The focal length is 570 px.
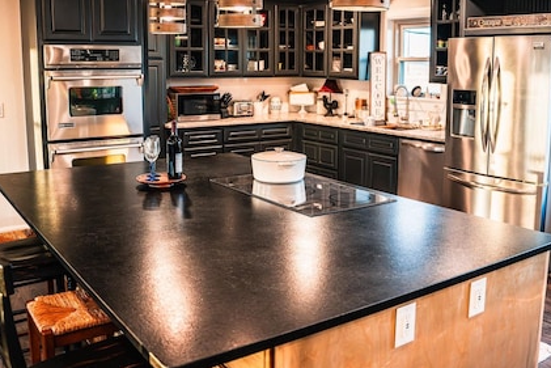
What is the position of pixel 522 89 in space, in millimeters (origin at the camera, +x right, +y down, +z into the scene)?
(1848, -703, 4168)

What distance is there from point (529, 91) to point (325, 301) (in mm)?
3246

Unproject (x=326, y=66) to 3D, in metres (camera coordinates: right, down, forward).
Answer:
(0.60, -1.39, 6.67)

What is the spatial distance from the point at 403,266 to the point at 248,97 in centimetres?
553

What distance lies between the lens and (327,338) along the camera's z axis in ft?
5.13

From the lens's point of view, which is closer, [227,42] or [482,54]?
[482,54]

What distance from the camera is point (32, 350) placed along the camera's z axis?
263 cm

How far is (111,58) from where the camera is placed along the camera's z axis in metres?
4.92

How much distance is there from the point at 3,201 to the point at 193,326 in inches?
175

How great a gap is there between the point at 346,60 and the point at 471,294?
4.87m

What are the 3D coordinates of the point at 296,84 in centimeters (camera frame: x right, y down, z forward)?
(28, -132, 752)

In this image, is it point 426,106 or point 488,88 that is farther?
point 426,106

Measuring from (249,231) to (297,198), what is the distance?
1.78ft

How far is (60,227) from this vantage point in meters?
2.33

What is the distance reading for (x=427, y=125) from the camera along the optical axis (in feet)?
19.6

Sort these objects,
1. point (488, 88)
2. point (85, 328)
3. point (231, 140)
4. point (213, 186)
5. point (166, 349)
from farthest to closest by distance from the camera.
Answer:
point (231, 140), point (488, 88), point (213, 186), point (85, 328), point (166, 349)

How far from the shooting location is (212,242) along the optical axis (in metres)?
2.11

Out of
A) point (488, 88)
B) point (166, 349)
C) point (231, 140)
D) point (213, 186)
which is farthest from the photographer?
point (231, 140)

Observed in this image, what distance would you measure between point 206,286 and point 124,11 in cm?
380

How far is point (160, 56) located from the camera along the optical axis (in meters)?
5.92

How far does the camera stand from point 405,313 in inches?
67.7

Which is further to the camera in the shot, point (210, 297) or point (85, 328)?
point (85, 328)

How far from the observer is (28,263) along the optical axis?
2.75 m
